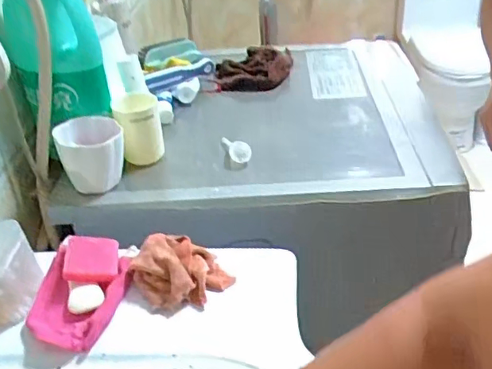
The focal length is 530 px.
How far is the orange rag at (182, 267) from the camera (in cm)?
60.5
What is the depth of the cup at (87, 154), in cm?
74.0
